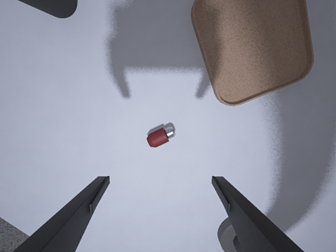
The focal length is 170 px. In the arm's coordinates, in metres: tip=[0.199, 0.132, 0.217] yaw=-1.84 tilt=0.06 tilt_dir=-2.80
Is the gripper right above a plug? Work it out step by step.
Plug: pixel (160, 136)
Where the gripper would land: (158, 130)
Offset right in the picture ≈ 0.002 m
Offset up in the picture ≈ -0.008 m
Picture right, in the arm's axes = (cos(yaw), sin(yaw)) = (cos(-1.84), sin(-1.84)) = (-0.266, -0.964)
Picture up, in the arm's axes = (-sin(yaw), cos(yaw)) = (0.964, -0.266)
Move = offset right × picture right + offset up × picture up = 0.002 × (-0.266, -0.964) + (-0.008) × (0.964, -0.266) = (-0.008, 0.000) m
New position = tip + move = (0.199, 0.132) + (-0.008, 0.000) = (0.191, 0.132) m
Distance to move = √((-0.008)² + 0.000²) = 0.008 m
Lined up (within 0.02 m)? 0.008 < 0.02, so yes
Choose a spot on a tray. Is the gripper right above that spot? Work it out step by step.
Tray: pixel (252, 45)
Where the gripper would land: (158, 130)
Offset right in the picture ≈ 0.137 m
Offset up in the picture ≈ 0.126 m
Picture right, in the arm's axes = (cos(yaw), sin(yaw)) = (cos(-1.84), sin(-1.84)) = (-0.266, -0.964)
Picture up, in the arm's axes = (-sin(yaw), cos(yaw)) = (0.964, -0.266)
Move = offset right × picture right + offset up × picture up = 0.137 × (-0.266, -0.964) + 0.126 × (0.964, -0.266) = (0.085, -0.166) m
New position = tip + move = (0.199, 0.132) + (0.085, -0.166) = (0.284, -0.034) m
Distance to move = √(0.085² + (-0.166)²) = 0.186 m
Lined up (within 0.02 m)? 0.186 ≥ 0.02, so no
